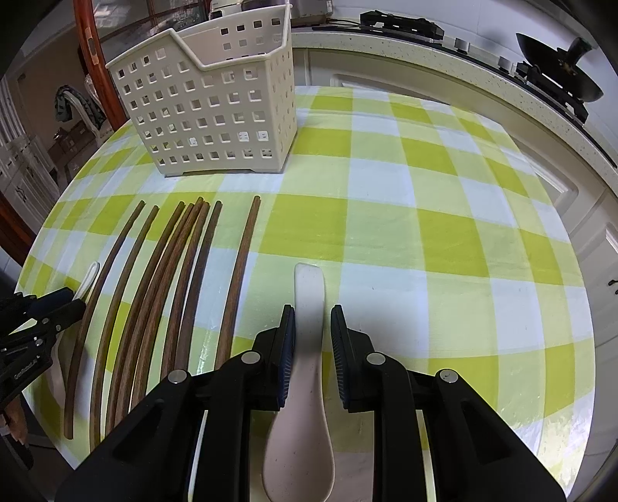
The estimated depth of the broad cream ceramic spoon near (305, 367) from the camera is 4.3 in.
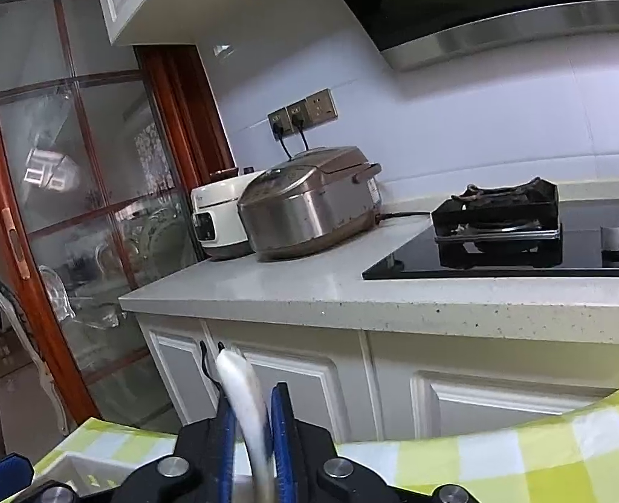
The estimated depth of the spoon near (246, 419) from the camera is 4.0 in.
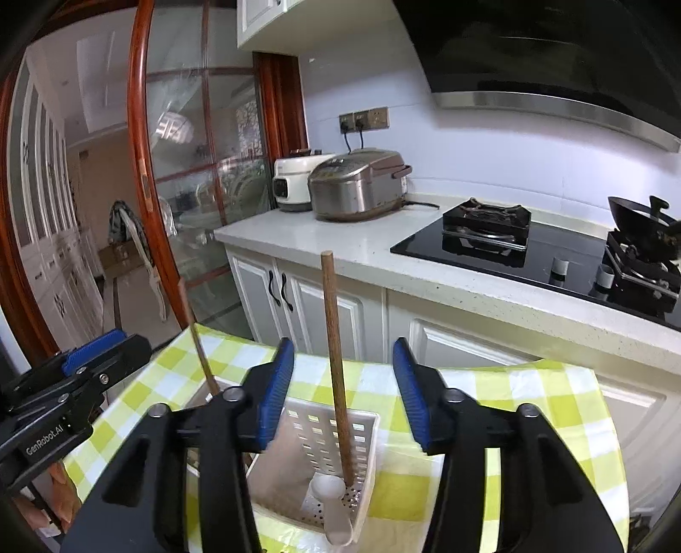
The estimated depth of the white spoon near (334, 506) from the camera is 7.6 in.
